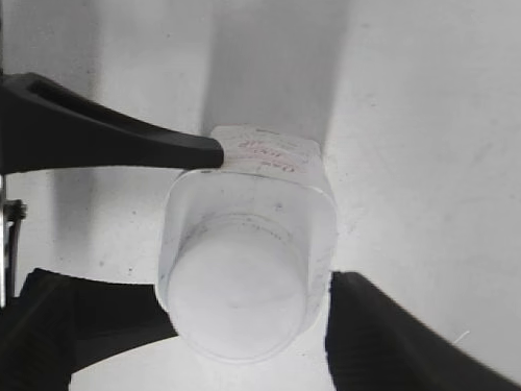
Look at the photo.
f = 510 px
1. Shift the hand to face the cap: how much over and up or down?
Right: 0.9 cm / up: 0.0 cm
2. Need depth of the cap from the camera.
13.3 cm
